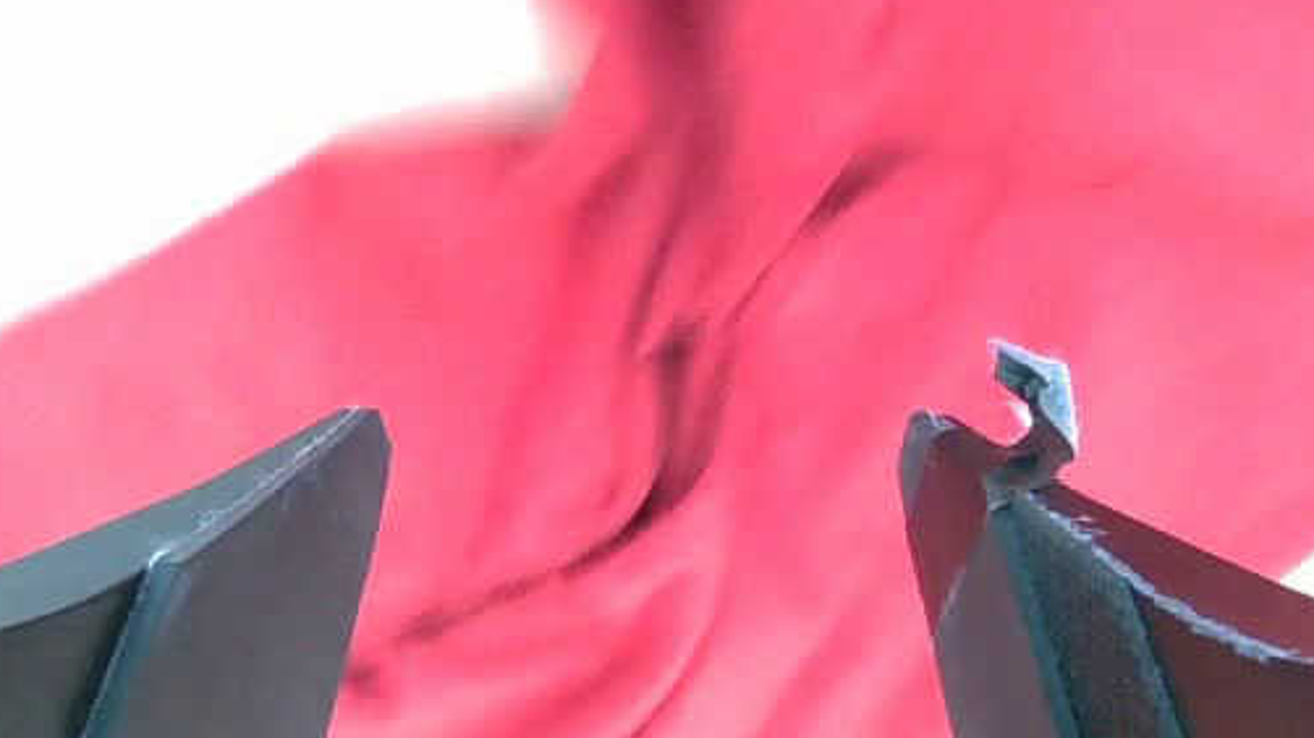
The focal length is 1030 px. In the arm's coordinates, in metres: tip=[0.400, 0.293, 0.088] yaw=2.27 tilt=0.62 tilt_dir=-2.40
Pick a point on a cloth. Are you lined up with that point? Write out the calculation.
Cloth: pixel (1045, 22)
Spot straight below the gripper: (651, 331)
Offset right in the image ≈ 0.075 m
Offset up in the image ≈ 0.061 m
Image right, in the arm's axes = (cos(yaw), sin(yaw)) = (cos(2.27), sin(2.27)) = (-0.644, 0.765)
Image up, in the arm's axes = (-sin(yaw), cos(yaw)) = (-0.765, -0.644)
Move = offset right * image right + offset up * image up = 0.075 * (-0.644, 0.765) + 0.061 * (-0.765, -0.644) = (-0.095, 0.018) m
Target = tip + move = (0.400, 0.293) + (-0.095, 0.018) = (0.305, 0.311) m
Distance to move = sqrt((-0.095)^2 + 0.018^2) = 0.097 m
Lined up (within 0.02 m)? 0.097 >= 0.02, so no
